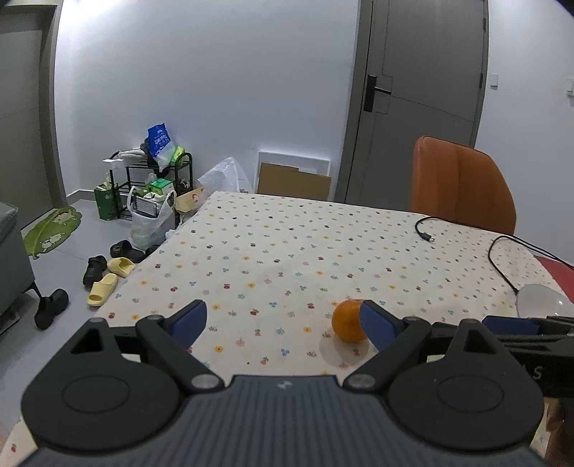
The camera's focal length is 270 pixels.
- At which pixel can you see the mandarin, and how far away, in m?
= (347, 320), 0.21 metres
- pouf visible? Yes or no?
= No.
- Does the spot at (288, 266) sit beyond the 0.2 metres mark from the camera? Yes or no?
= Yes.
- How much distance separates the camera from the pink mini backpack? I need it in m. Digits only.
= Not in the image.
